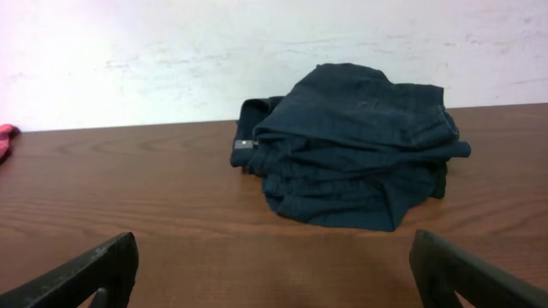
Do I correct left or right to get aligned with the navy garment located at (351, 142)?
right
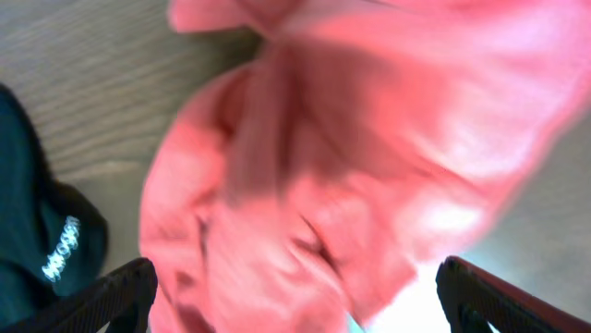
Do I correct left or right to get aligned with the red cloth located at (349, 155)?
right
